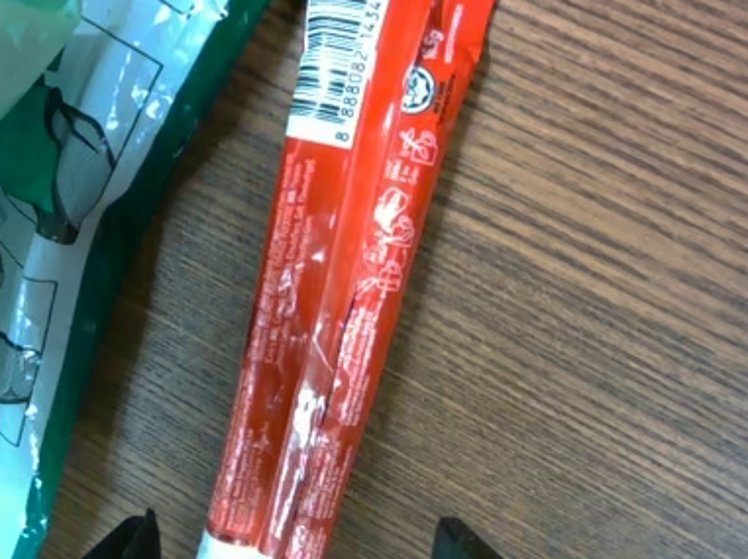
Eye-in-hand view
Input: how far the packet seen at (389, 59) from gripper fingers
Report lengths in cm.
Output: roughly 8.2 centimeters
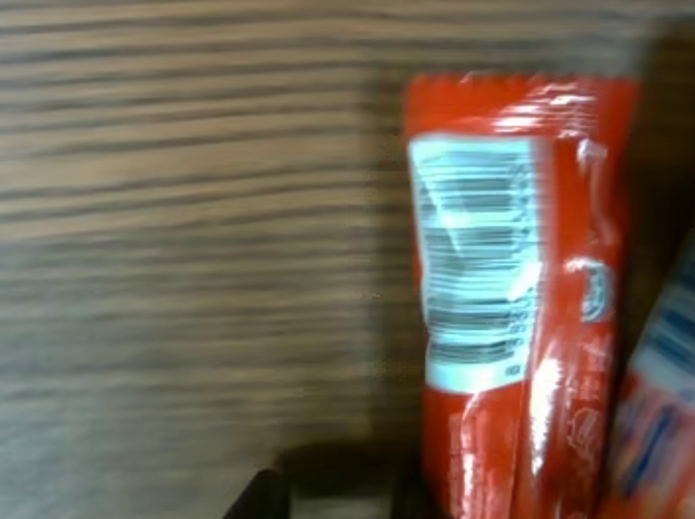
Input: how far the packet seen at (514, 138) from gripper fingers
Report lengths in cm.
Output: roughly 5.8 centimeters
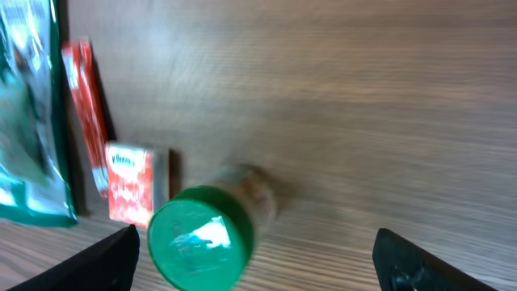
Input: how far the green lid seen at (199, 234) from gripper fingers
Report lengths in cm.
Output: roughly 6.9 centimeters
